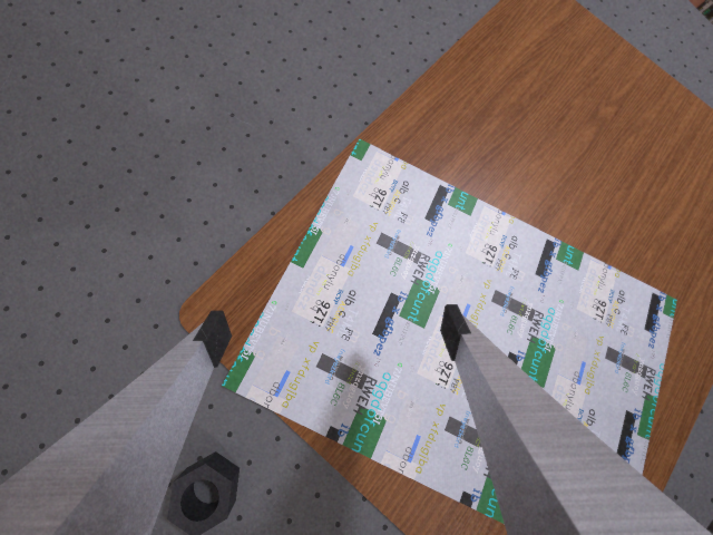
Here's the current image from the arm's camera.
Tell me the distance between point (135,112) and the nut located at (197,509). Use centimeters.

27.8 cm

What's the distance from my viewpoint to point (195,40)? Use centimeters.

23.9 cm

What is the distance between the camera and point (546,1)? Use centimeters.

29.1 cm

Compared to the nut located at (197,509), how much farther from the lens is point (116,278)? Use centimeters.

2.7 cm

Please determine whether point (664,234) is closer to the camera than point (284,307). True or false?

false

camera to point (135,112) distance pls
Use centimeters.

22.1 cm

